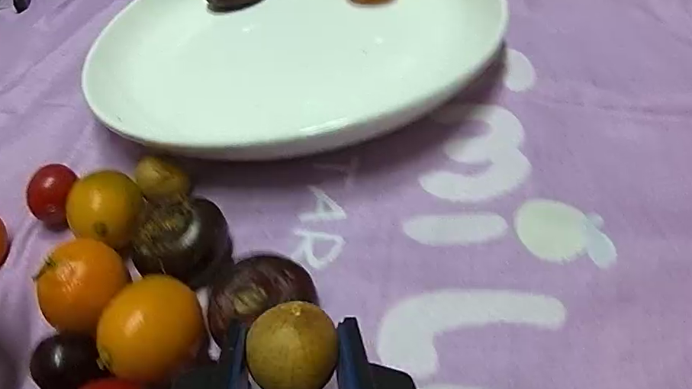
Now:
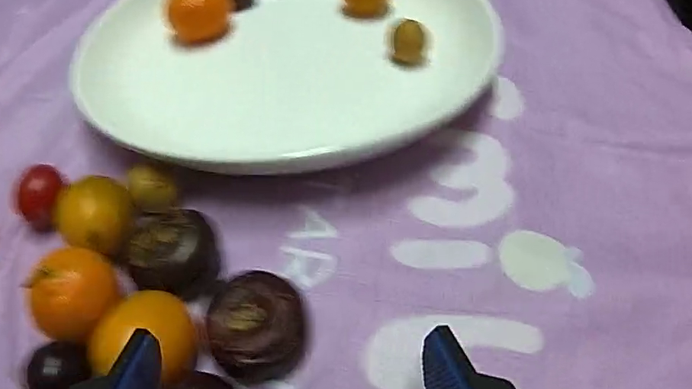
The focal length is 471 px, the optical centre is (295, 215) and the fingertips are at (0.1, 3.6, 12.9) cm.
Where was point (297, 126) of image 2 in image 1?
[304, 110]
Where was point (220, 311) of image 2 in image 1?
[223, 295]
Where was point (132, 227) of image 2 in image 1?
[140, 217]
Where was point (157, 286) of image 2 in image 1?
[161, 272]
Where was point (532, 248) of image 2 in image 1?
[550, 217]
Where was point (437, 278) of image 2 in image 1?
[451, 253]
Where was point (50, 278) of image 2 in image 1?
[55, 268]
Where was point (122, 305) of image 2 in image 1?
[125, 292]
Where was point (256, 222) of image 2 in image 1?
[265, 206]
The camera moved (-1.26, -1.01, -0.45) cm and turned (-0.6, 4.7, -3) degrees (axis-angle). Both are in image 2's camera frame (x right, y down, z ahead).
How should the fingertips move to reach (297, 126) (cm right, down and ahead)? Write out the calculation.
Same point in image 1: (304, 110)
Lens distortion: small
Corrected for the turn = (304, 110) rotated by (0.6, -4.7, 3) degrees = (271, 104)
Shift in x = 271 − 297 = -26 px
Pixels from centre = 271 − 295 = -24 px
Depth = (focal length × move right − pixels from centre × move ahead) / shift = (471 × (-1.26) − (-24) × (-0.45)) / (-26) = (-593.46 − 10.8) / (-26) = -604.26 / (-26) = 23.2 cm
Right of the camera = (x − centre x) × depth / focal length = (297 − 295) × 23.2 / 471 = 0.1 cm
Down from the camera = (y − centre y) × depth / focal length = (126 − 215) × 23.2 / 471 = -4.4 cm
Offset = (right, down, depth) − fingertips = (0.1, -4.4, 23.2) − (0.1, 3.6, 12.9) = (0.0, -8.0, 10.3) cm
Between the fingers? no
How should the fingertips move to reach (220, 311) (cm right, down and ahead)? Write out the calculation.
Same point in image 1: (223, 295)
Lens distortion: small
Corrected for the turn = (223, 295) rotated by (0.6, -4.7, 3) degrees = (179, 286)
Shift in x = 179 − 220 = -41 px
Pixels from centre = 179 − 295 = -116 px
Depth = (focal length × move right − pixels from centre × move ahead) / shift = (471 × (-1.26) − (-116) × (-0.45)) / (-41) = (-593.46 − 52.2) / (-41) = -645.66 / (-41) = 15.7 cm
Right of the camera = (x − centre x) × depth / focal length = (220 − 295) × 15.7 / 471 = -2.5 cm
Down from the camera = (y − centre y) × depth / focal length = (311 − 215) × 15.7 / 471 = 3.2 cm
Offset = (right, down, depth) − fingertips = (-2.5, 3.2, 15.7) − (0.1, 3.6, 12.9) = (-2.6, -0.4, 2.8) cm
Between the fingers? no
